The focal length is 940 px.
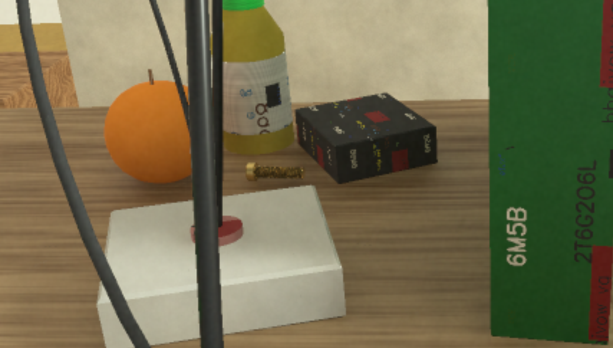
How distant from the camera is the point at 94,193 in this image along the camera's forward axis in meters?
0.638

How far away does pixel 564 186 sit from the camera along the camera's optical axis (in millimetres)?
392

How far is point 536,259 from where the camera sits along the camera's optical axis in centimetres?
41.0

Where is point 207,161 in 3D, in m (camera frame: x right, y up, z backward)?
(-0.021, 0.003, -0.203)

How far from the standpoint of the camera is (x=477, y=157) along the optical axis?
0.638m

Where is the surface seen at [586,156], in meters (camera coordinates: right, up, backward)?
(0.117, 0.008, -0.384)

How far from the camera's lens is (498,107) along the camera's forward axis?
388 millimetres

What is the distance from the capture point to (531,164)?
15.49 inches

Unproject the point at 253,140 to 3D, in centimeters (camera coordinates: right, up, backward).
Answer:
(-3.7, 2.4, -67.4)

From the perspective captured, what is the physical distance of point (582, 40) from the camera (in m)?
0.367

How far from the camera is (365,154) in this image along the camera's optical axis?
61.4 cm

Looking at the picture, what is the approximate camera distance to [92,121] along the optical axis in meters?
0.777
